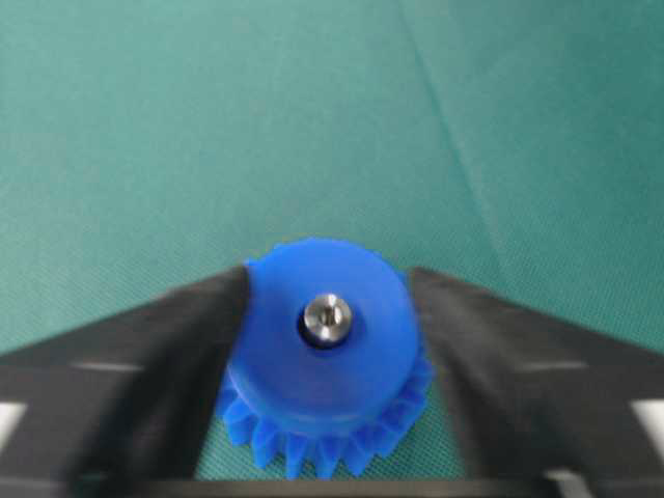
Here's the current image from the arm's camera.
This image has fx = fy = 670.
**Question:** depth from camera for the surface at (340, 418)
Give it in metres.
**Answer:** 0.146 m.

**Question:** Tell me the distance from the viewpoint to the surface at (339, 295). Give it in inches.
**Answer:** 6.5 in.

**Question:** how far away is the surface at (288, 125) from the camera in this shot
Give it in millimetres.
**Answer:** 249 mm.

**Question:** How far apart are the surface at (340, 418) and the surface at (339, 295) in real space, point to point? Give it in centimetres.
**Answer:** 3.2 cm.

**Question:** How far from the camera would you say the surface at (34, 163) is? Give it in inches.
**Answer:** 9.2 in.

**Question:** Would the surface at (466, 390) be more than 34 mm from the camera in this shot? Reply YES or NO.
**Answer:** YES.

